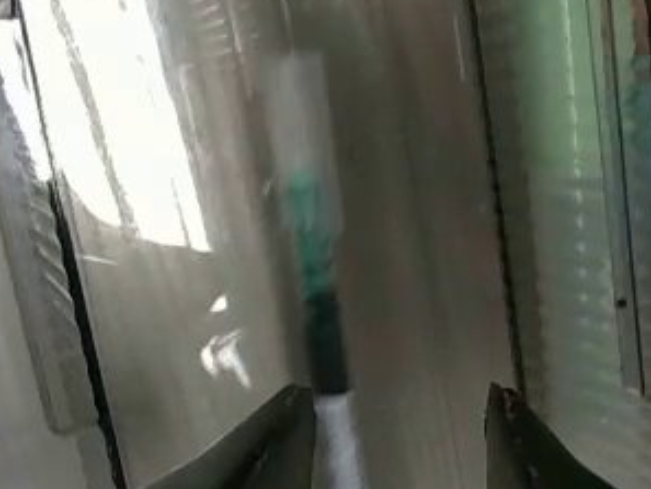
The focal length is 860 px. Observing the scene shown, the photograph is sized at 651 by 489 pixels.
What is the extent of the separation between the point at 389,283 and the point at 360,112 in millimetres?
47

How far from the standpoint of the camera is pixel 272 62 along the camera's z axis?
0.219 m

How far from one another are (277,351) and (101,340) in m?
0.044

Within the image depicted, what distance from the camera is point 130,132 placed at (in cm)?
20.7

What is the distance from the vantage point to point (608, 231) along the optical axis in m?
0.151

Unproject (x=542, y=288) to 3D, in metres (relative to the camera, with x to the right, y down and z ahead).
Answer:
(0.045, 0.009, 0.173)

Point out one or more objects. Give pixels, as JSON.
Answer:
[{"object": "blurred green pen", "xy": [327, 411]}]

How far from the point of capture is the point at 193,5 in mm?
209

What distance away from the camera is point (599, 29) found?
14.2cm

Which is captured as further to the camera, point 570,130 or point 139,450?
point 139,450

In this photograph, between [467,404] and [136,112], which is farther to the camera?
[467,404]

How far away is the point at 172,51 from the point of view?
0.684 feet

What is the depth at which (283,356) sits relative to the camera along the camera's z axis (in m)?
0.228

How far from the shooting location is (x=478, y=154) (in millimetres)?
244

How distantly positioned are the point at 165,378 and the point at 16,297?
0.129 ft

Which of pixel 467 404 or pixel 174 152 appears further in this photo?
pixel 467 404

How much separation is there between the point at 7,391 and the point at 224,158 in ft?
0.240

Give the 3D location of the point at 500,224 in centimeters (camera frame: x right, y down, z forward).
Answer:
(3.7, -0.4, 18.1)
